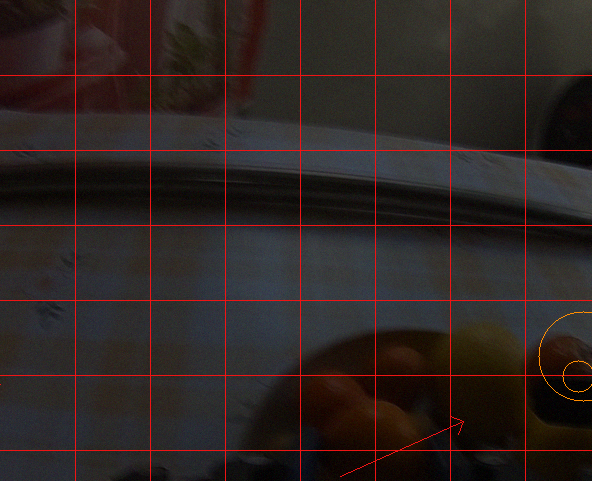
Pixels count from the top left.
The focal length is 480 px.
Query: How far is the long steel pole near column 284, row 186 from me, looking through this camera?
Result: Somewhere near 37.2 cm.
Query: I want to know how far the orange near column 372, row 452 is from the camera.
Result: About 12.4 cm from the camera.
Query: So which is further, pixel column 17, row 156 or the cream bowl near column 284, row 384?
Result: Probably pixel column 17, row 156.
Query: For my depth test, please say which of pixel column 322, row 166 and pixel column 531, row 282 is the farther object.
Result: Pixel column 322, row 166 sits farther back.
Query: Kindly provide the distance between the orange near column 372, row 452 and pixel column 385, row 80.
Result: About 147.0 cm.
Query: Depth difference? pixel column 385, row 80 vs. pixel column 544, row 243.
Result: I'd say 105.9 cm.
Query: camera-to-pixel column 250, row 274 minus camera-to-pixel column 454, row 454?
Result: Roughly 20.8 cm farther from the camera.
